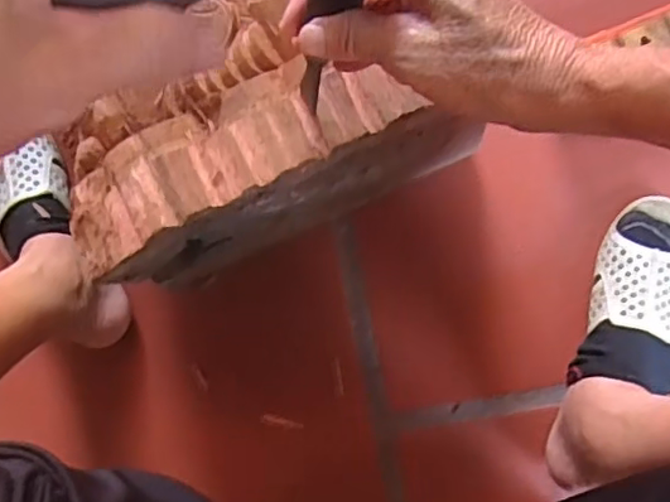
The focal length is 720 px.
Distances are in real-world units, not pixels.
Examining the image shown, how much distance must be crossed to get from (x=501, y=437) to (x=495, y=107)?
1.317 feet

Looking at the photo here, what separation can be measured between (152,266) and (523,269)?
12.29 inches

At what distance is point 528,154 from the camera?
620 millimetres

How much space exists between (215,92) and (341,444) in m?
0.341

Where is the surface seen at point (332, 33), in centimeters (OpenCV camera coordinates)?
(-0.1, -9.8, 32.5)

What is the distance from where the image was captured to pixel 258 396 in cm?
64.6

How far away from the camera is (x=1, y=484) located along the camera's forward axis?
31.5cm

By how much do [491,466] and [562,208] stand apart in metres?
0.232

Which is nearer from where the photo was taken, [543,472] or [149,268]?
[149,268]

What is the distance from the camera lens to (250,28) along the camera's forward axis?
1.436 feet

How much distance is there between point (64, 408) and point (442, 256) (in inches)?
14.54

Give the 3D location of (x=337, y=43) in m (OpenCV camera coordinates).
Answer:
(0.001, -0.093, 0.325)

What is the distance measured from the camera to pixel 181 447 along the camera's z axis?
0.648 meters

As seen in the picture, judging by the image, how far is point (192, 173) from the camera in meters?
0.425

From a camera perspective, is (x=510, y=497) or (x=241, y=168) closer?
(x=241, y=168)

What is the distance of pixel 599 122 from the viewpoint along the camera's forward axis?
282 millimetres

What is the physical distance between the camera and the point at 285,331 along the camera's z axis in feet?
2.107

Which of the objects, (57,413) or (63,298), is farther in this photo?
(57,413)

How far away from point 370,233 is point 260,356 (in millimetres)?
149

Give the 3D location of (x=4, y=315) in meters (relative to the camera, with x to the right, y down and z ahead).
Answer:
(-0.215, 0.043, 0.463)

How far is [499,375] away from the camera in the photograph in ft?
2.010

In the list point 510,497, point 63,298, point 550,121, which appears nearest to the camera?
point 550,121

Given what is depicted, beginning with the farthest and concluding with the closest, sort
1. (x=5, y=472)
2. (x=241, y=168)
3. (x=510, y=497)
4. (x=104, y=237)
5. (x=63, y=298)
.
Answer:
(x=510, y=497), (x=63, y=298), (x=104, y=237), (x=241, y=168), (x=5, y=472)
